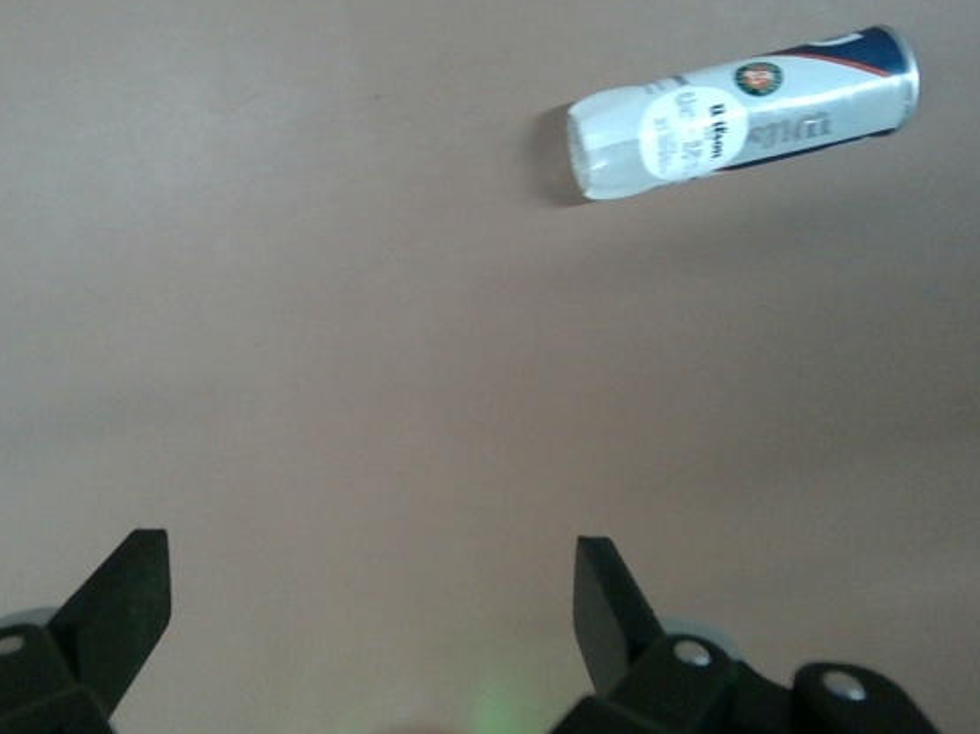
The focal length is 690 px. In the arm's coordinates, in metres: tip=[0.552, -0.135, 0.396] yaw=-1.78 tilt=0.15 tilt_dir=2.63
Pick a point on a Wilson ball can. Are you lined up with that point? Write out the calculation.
Wilson ball can: at (733, 116)
Where the gripper would land: (425, 276)
Gap right in the image ~ 0.205 m
Gap up in the image ~ 0.117 m
Image right, in the arm's axes = (cos(yaw), sin(yaw)) = (cos(-1.78), sin(-1.78)) = (-0.208, -0.978)
Image up, in the arm's axes = (-sin(yaw), cos(yaw)) = (0.978, -0.208)
Move = gap right * image right + gap up * image up = 0.205 * (-0.208, -0.978) + 0.117 * (0.978, -0.208) = (0.072, -0.225) m
New position = tip + move = (0.552, -0.135) + (0.072, -0.225) = (0.624, -0.360) m
Length of the move = sqrt(0.072**2 + (-0.225)**2) = 0.236 m
Lined up (within 0.02 m)? 0.236 >= 0.02, so no
